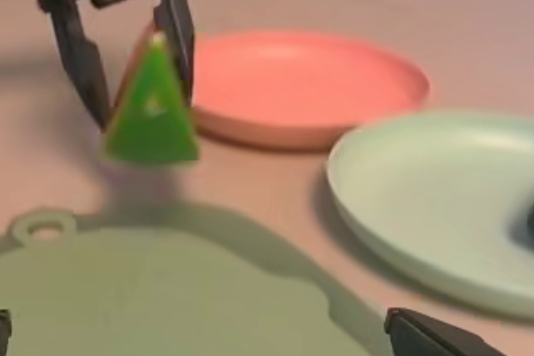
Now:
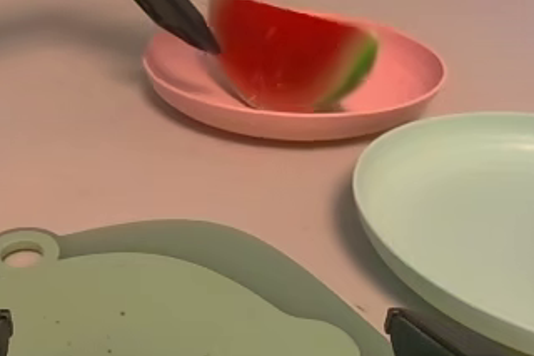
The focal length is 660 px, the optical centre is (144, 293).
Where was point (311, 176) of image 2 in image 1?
[294, 168]
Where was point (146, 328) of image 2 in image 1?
[153, 286]
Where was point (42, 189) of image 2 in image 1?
[60, 180]
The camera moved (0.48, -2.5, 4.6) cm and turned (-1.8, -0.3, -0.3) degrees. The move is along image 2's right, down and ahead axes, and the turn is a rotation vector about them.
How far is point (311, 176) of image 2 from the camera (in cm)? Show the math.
In image 1: (294, 168)
Lens distortion: small
With the camera's turn undone = (294, 168) rotated by (1.8, 0.3, 0.3) degrees = (299, 147)
Disparity in y = 147 - 176 = -29 px
Pixels from centre = 147 - 293 = -146 px
Depth = (focal length × move down - pixels from centre × move ahead) / disparity = (660 × (-2.5) - (-146) × 4.6) / (-29) = (-1650 - (-671.6)) / (-29) = -978.4 / (-29) = 33.7 cm
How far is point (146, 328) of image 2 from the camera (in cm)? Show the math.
In image 1: (153, 286)
Lens distortion: small
With the camera's turn undone = (153, 286) rotated by (1.8, 0.3, 0.3) degrees = (157, 265)
Disparity in y = 265 - 328 = -63 px
Pixels from centre = 265 - 293 = -28 px
Depth = (focal length × move down - pixels from centre × move ahead) / disparity = (660 × (-2.5) - (-28) × 4.6) / (-63) = (-1650 - (-128.8)) / (-63) = -1521.2 / (-63) = 24.1 cm
